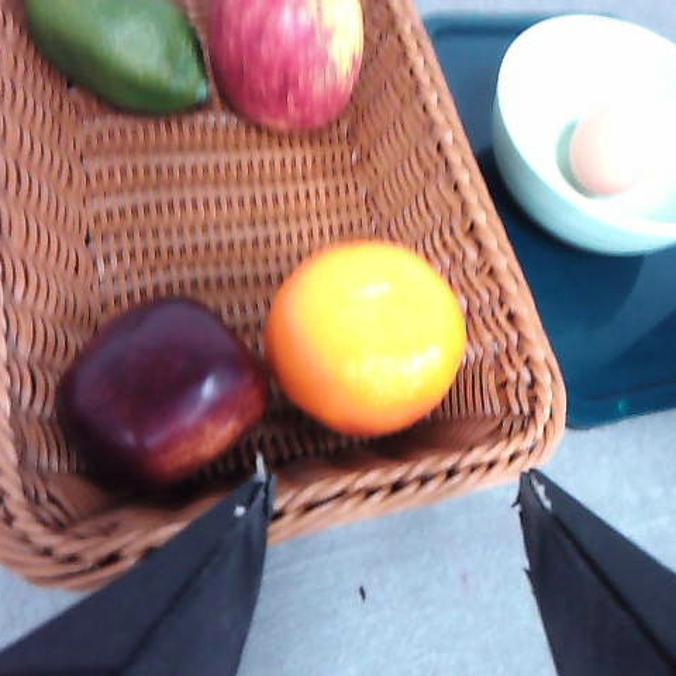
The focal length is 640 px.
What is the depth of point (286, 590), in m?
0.250
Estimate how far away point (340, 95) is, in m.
0.301
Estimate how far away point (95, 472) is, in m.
0.214
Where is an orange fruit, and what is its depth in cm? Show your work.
Location: (366, 327)
Opposite edges: (297, 268), (434, 406)
Size in pixels = sqrt((434 - 297)**2 + (406 - 268)**2) = 194 px
Real size ~ 7.3 cm
Distance = focal length * real size / size in pixels = 640 * 7.3 / 194 = 24.1 cm
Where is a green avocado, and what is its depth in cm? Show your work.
Location: (133, 49)
Opposite edges: (47, 57), (200, 57)
Size in pixels = 200 - 47 = 153 px
Real size ~ 6.6 cm
Distance = focal length * real size / size in pixels = 640 * 6.6 / 153 = 27.6 cm
